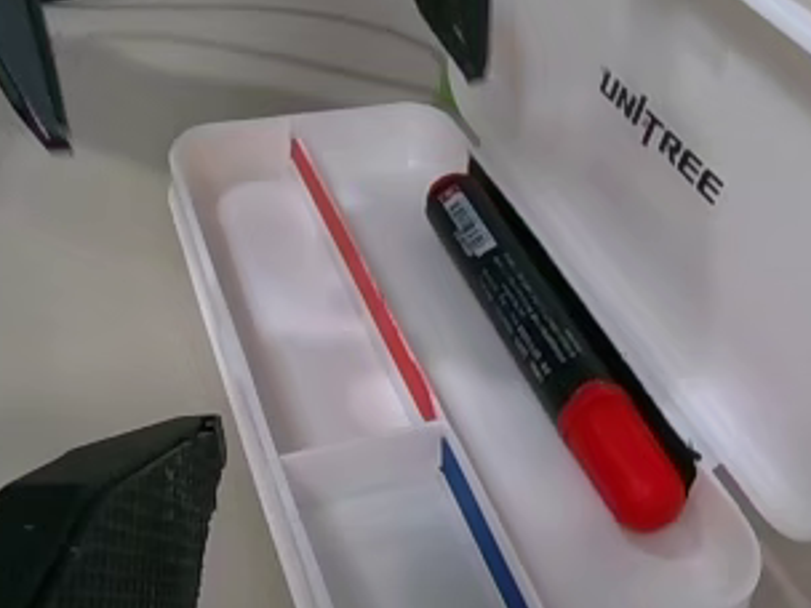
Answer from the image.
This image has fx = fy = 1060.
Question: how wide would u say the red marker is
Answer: Approx. 0.015 meters.

